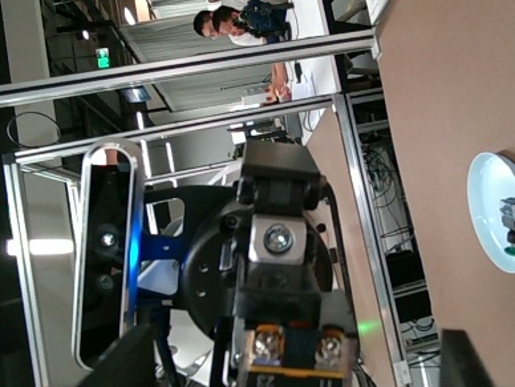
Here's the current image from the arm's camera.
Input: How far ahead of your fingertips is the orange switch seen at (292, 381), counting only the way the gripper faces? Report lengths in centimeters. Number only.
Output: 1.7
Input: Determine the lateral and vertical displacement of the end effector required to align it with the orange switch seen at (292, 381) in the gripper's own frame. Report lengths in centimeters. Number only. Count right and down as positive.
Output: (-0.4, 2.2)
